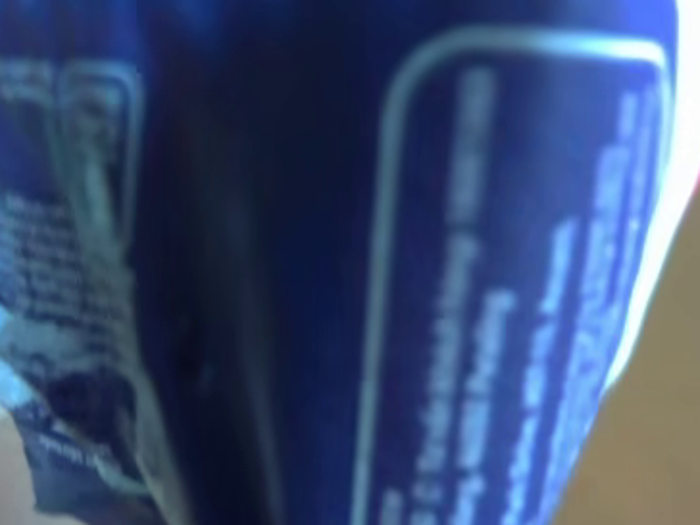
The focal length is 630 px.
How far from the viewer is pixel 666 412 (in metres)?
0.570

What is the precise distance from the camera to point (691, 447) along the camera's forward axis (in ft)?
1.913

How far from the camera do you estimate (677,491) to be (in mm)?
618

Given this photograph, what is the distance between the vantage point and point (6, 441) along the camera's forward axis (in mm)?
341
